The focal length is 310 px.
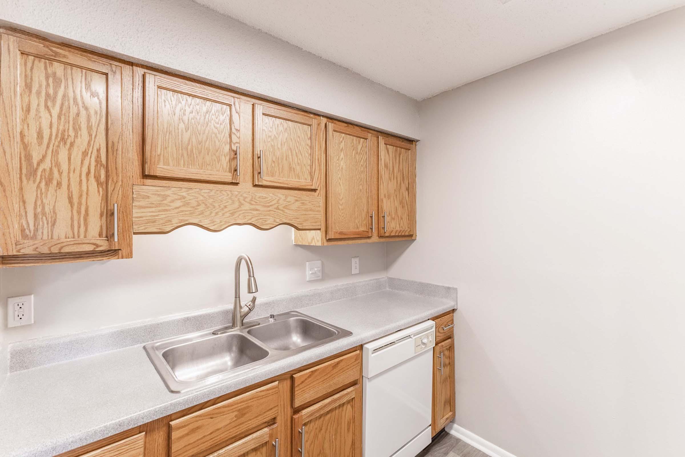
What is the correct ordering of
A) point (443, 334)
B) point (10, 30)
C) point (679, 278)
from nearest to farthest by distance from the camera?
1. point (10, 30)
2. point (679, 278)
3. point (443, 334)

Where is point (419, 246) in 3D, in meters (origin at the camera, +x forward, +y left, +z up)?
(2.43, -0.61, -0.14)

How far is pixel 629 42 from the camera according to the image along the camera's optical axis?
4.95 feet

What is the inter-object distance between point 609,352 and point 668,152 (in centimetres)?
100

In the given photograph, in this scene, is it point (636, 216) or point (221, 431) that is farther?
point (636, 216)

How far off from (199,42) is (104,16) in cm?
33

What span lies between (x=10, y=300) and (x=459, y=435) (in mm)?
2576

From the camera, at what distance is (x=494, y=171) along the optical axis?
6.57 ft

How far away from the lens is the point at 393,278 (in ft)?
8.59

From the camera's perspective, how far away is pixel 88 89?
3.69ft

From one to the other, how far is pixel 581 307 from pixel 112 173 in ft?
7.53

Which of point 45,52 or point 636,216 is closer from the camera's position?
point 45,52

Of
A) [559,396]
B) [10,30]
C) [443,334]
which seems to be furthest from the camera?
[443,334]

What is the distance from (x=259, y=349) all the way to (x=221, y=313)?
14.2 inches

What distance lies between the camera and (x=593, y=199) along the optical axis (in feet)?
5.31

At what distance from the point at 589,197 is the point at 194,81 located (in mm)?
2030

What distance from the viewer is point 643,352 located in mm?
1481

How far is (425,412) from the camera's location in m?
1.92

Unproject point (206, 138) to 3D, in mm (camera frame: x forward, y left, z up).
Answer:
(1384, 607, 402)

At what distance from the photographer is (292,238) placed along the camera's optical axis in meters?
2.06

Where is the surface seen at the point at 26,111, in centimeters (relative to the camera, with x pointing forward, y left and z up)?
(102, 104, 38)

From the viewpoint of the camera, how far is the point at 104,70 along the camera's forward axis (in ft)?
3.80

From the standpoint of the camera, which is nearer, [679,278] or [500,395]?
[679,278]
